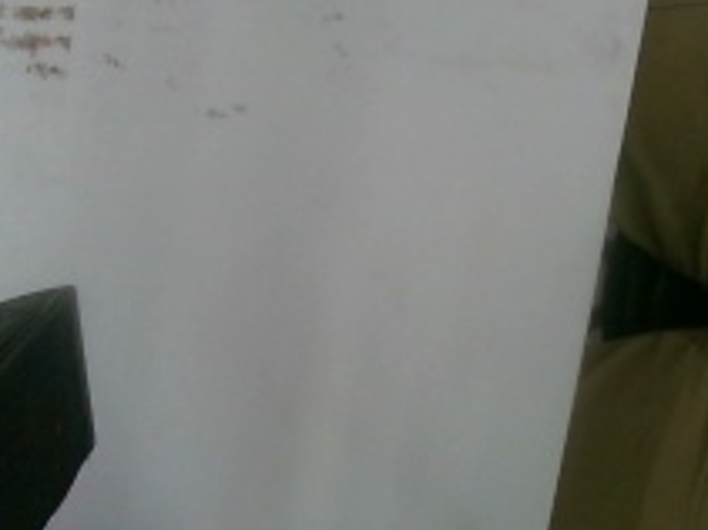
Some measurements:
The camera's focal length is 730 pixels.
Q: From the viewpoint of this shot, is the point at (649, 511) under 30 cm away?
A: No.
Q: Give me the range from the camera to the point at (525, 223). [cm]
A: About 29 cm.
Q: What's the camera's distance to the point at (649, 387), in cm?
A: About 47 cm.
Q: Could you estimate how far the point at (236, 316) is from the camera, in cm?
A: About 29 cm.
Q: Looking at this photo, what's the depth of the point at (313, 347), in cm?
A: About 29 cm.
Q: From where this photo was taken, how far away is the point at (317, 98), in cm?
A: About 29 cm.
Q: The point at (82, 149) is less than 10 cm from camera, true?
A: No.
